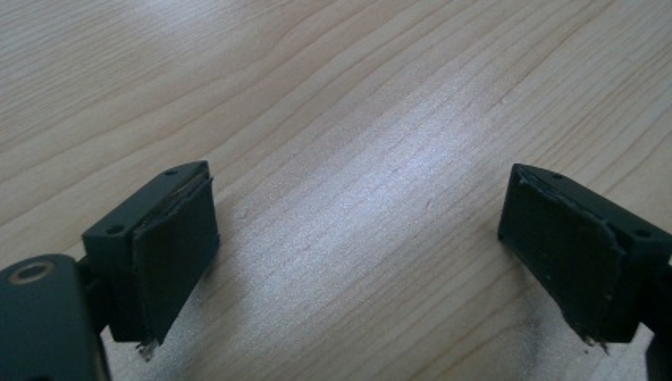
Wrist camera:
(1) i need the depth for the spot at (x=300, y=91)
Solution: 0.12 m
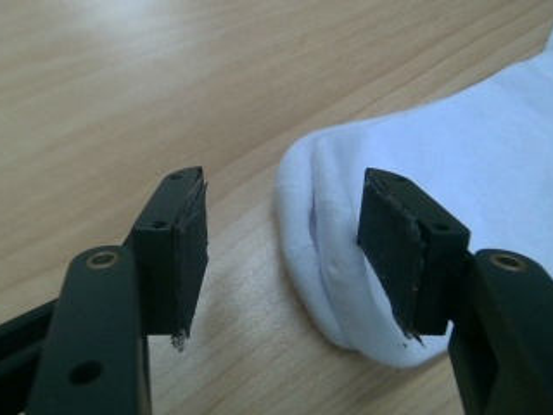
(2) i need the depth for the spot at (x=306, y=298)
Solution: 0.13 m
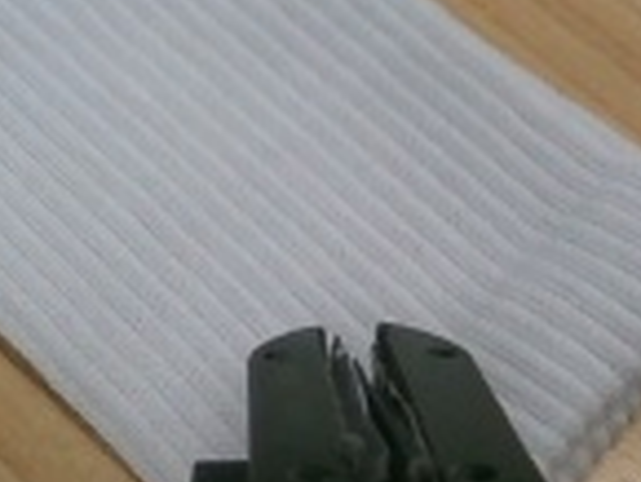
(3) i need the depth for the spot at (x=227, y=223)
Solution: 0.12 m
